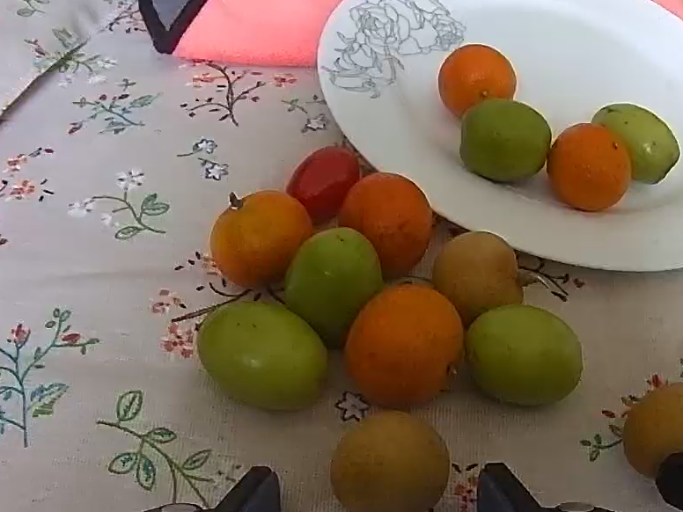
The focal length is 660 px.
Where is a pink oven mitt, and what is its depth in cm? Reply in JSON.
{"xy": [253, 2], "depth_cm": 27.1}
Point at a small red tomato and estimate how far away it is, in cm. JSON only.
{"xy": [321, 180], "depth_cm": 21.3}
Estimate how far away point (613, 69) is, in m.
0.284
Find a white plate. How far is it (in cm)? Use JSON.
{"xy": [585, 41], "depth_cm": 29.2}
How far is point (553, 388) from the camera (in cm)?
17.6
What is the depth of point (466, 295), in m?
0.189
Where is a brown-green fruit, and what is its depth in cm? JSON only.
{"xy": [390, 466], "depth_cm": 15.4}
